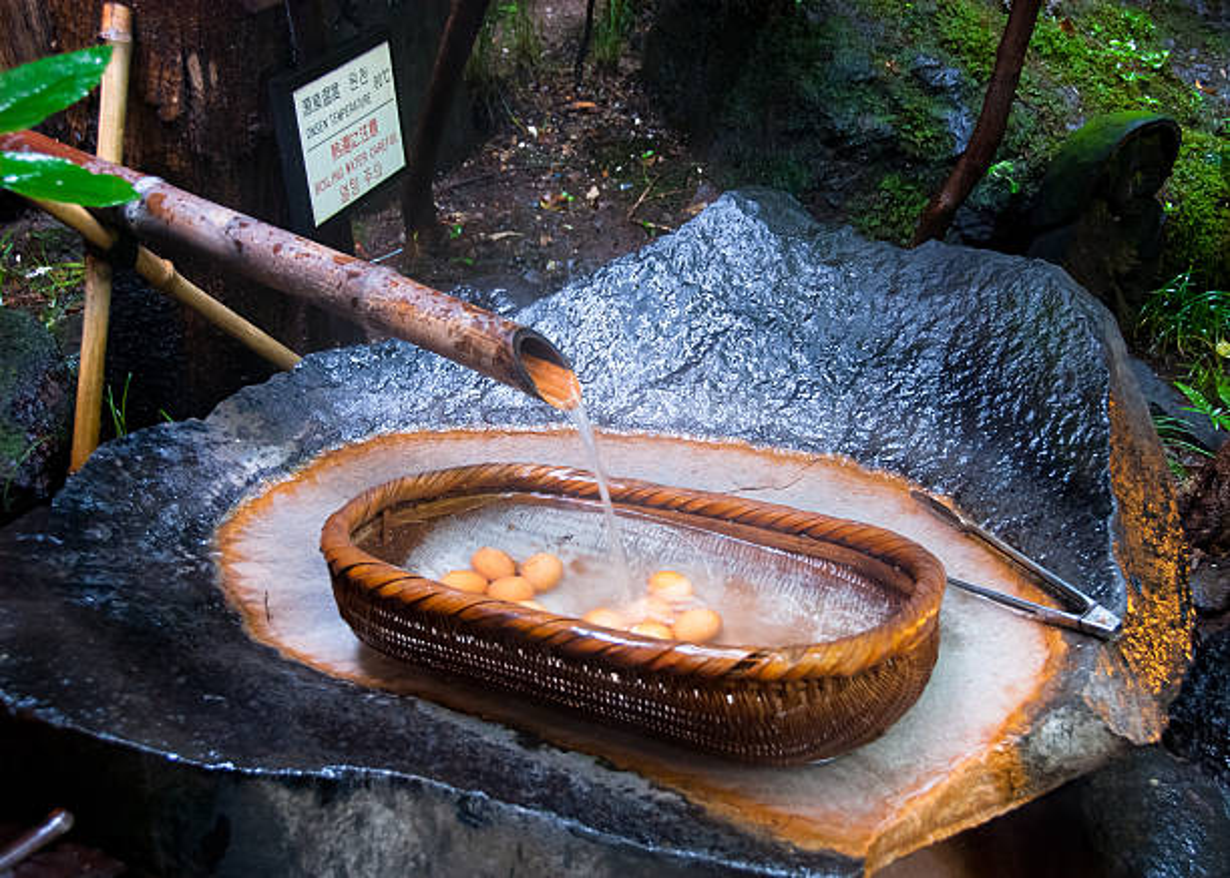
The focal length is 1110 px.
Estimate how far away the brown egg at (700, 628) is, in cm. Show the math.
Edges: (672, 625), (722, 625)
True span ~ 8.7 cm
Span in pixels = 722 - 672 = 50 px
Depth = focal length * true span / span in pixels = 1110 * 8.7 / 50 = 193.1 cm
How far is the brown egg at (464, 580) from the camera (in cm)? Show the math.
Edges: (442, 576), (487, 590)
True span ~ 8.6 cm
Span in pixels = sqrt((487 - 442)**2 + (590 - 576)**2) = 47 px
Depth = focal length * true span / span in pixels = 1110 * 8.6 / 47 = 203.1 cm
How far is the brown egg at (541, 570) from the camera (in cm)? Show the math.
Edges: (530, 555), (557, 585)
True span ~ 7.7 cm
Span in pixels = sqrt((557 - 530)**2 + (585 - 555)**2) = 40 px
Depth = focal length * true span / span in pixels = 1110 * 7.7 / 40 = 213.7 cm
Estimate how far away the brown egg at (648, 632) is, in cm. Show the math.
Edges: (630, 627), (673, 636)
True span ~ 7.3 cm
Span in pixels = sqrt((673 - 630)**2 + (636 - 627)**2) = 44 px
Depth = focal length * true span / span in pixels = 1110 * 7.3 / 44 = 184.2 cm
